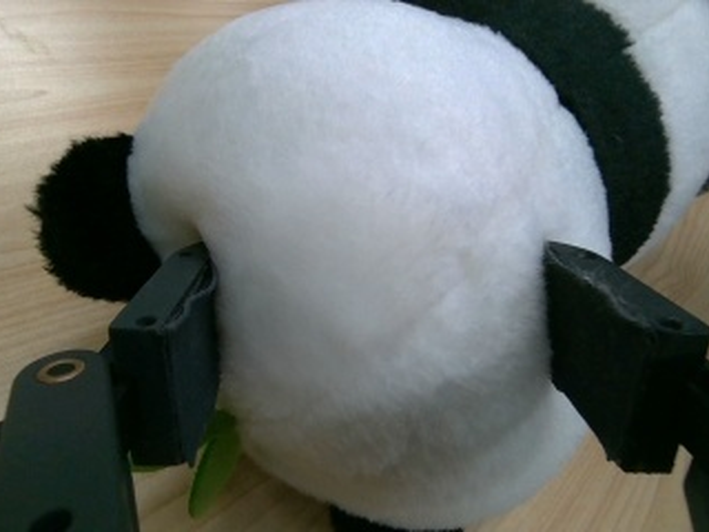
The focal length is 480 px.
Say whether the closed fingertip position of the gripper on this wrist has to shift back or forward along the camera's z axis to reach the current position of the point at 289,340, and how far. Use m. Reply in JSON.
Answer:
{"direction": "back", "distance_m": 0.026}

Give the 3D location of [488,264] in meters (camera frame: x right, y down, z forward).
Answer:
(0.023, 0.000, 0.085)

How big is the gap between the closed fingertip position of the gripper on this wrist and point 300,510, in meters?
0.078

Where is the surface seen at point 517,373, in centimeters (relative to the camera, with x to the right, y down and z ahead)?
(2.9, 2.0, 8.9)

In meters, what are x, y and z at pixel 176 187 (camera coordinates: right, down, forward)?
(-0.034, -0.015, 0.090)

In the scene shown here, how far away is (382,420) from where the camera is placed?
3.37 inches

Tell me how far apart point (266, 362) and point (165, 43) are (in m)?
0.217

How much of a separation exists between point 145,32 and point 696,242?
15.30 inches

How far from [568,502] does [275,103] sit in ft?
0.587

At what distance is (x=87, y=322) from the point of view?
0.475ft

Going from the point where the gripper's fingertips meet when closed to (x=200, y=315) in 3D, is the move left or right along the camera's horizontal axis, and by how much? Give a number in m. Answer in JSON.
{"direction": "left", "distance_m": 0.031}

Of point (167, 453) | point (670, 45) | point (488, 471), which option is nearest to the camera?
point (167, 453)

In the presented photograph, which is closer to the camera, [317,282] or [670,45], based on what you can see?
[317,282]

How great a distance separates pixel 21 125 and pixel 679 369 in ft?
0.701

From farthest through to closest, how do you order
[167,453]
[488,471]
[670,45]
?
[670,45], [488,471], [167,453]

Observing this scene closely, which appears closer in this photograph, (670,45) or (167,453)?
(167,453)

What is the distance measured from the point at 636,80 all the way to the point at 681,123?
2.0 centimetres

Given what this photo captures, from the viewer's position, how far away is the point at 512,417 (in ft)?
0.295

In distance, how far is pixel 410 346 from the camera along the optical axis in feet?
0.274

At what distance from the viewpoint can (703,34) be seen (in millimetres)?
142

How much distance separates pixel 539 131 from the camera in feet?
0.316

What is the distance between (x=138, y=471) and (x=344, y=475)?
0.066m

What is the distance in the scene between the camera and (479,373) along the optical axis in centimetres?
8.6

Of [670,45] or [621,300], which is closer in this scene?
[621,300]

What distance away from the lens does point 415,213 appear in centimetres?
8.1

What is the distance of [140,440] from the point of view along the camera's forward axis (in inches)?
2.80

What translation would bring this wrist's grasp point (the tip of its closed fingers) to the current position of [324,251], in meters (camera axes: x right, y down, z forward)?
(-0.010, -0.004, -0.031)
